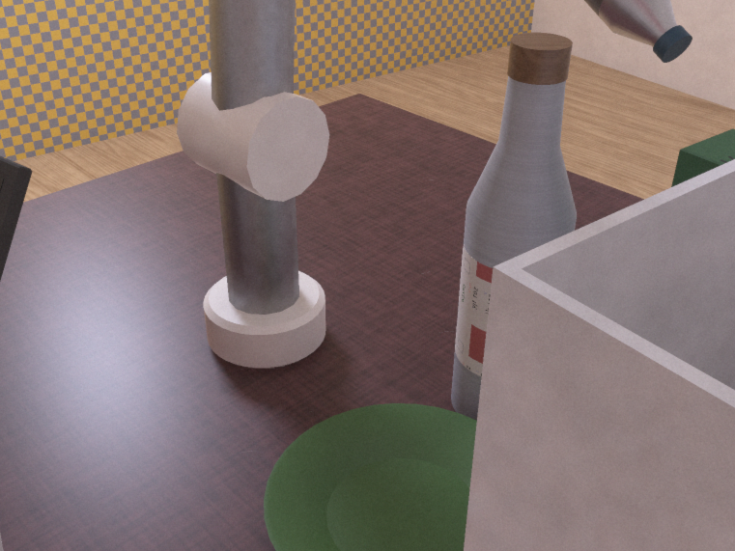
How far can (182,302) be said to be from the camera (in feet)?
2.049

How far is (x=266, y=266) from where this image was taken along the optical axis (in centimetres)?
53.2

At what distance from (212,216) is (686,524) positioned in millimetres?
578

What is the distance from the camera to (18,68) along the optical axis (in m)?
2.658

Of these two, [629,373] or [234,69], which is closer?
[629,373]

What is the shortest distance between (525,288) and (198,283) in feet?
1.456

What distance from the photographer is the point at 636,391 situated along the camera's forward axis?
8.64 inches

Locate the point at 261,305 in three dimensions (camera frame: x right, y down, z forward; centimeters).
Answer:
(-7.0, 2.0, 54.7)

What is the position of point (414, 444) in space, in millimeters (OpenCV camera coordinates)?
(28, 99, 486)

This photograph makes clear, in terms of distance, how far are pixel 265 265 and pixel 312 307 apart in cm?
4.8

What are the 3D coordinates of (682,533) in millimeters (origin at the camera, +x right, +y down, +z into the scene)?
(84, 69, 223)

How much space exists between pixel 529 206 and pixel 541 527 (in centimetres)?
19.9

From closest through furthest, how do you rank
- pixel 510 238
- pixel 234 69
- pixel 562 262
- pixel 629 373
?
pixel 629 373
pixel 562 262
pixel 510 238
pixel 234 69

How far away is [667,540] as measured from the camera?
0.228 meters

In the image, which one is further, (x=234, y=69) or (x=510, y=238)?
(x=234, y=69)

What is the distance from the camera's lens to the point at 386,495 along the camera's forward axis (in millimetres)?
457

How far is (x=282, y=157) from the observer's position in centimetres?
48.6

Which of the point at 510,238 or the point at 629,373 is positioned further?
the point at 510,238

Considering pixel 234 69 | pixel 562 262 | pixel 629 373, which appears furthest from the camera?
pixel 234 69

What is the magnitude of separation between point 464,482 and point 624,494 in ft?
0.779

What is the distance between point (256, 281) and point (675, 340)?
0.918ft

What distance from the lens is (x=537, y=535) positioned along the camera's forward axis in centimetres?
27.5

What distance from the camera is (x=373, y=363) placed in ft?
1.851
